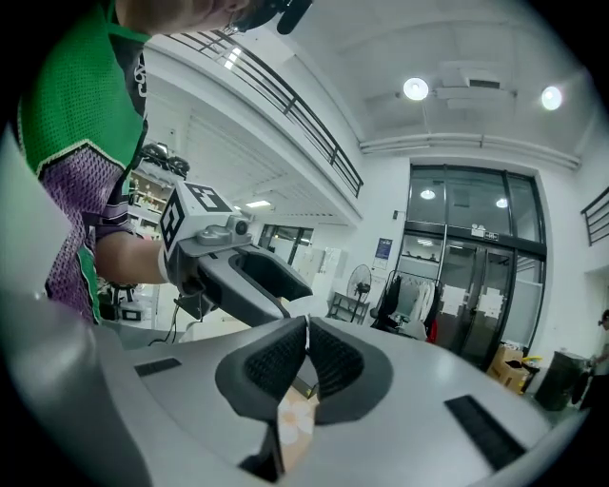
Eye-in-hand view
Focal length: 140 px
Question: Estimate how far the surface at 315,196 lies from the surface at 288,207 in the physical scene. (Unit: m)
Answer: ~2.18 meters

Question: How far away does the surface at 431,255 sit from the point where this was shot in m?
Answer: ~2.59 meters

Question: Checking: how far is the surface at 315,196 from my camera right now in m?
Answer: ~2.65 meters

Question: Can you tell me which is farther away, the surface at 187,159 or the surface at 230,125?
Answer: the surface at 187,159

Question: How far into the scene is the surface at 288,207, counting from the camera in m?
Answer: ~4.65 meters

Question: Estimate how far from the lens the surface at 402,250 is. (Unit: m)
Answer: ~3.01 meters

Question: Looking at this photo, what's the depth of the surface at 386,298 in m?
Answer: ~2.58 meters

